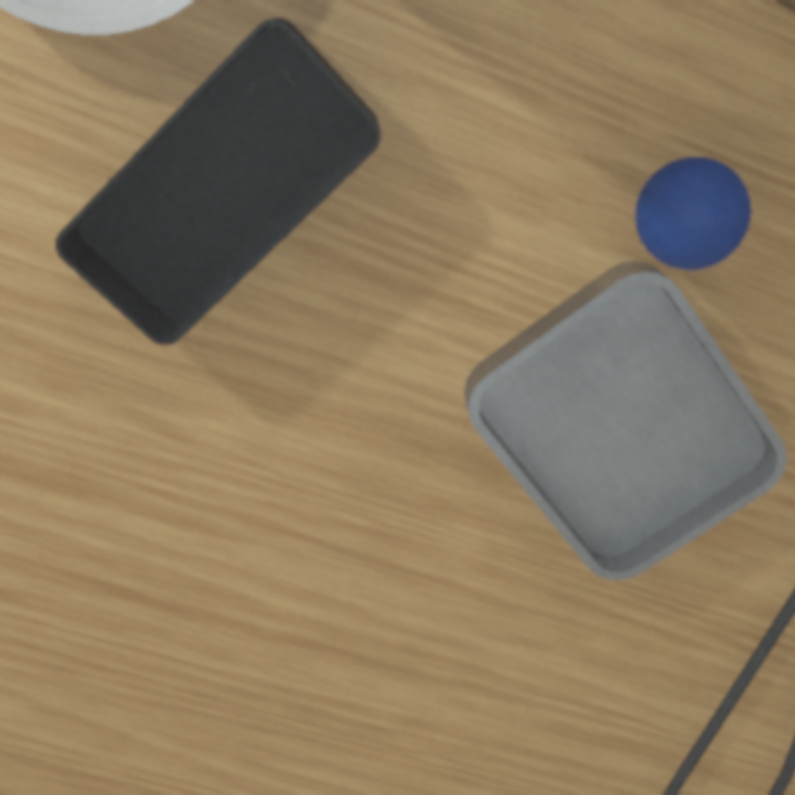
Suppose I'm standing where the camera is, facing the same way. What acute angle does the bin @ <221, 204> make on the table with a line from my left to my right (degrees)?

43°

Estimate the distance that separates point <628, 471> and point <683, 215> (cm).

13 cm

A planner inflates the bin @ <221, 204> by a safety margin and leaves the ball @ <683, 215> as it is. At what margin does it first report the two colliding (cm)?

10 cm

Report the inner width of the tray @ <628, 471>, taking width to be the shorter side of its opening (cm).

9 cm

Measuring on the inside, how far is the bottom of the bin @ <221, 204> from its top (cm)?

3 cm

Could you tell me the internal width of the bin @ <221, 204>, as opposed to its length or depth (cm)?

5 cm

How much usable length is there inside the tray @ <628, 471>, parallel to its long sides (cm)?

11 cm

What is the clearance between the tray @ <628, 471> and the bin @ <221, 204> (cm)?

10 cm

